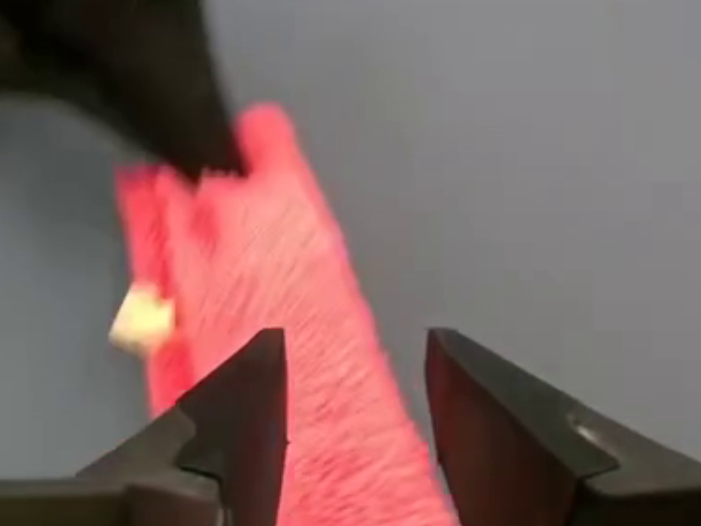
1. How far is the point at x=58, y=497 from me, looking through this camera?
0.034 m
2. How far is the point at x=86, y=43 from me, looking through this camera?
0.170 m
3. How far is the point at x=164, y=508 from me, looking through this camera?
0.042 m
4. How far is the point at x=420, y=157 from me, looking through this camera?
0.227 m
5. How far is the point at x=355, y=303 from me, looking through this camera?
0.199 m
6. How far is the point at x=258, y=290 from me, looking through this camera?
0.199 m
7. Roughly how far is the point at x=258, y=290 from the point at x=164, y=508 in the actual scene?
0.159 m
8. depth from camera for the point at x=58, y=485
0.035 m
